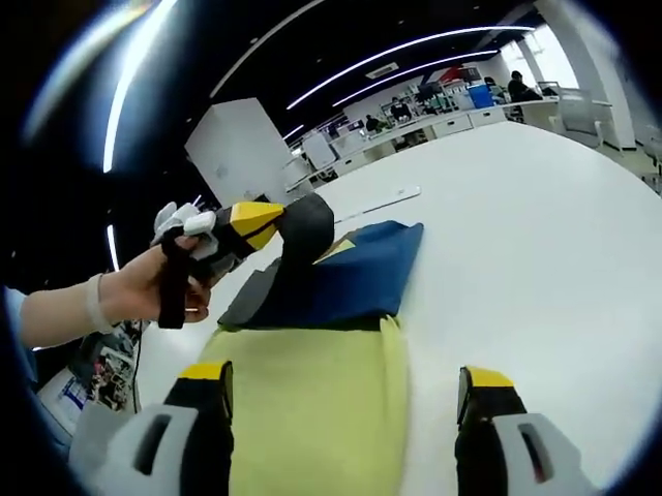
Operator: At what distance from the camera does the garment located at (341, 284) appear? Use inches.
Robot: 9.4 inches.
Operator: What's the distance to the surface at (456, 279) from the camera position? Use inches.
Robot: I'd say 6.7 inches.
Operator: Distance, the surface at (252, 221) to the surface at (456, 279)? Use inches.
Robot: Around 6.9 inches.
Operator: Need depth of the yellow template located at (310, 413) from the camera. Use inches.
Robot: About 5.2 inches.
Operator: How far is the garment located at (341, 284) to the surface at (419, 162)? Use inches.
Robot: ~18.7 inches
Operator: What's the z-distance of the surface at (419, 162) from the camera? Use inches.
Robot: Approximately 21.1 inches.
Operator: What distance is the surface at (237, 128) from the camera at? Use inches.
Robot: The camera is 89.5 inches from the surface at (237, 128).
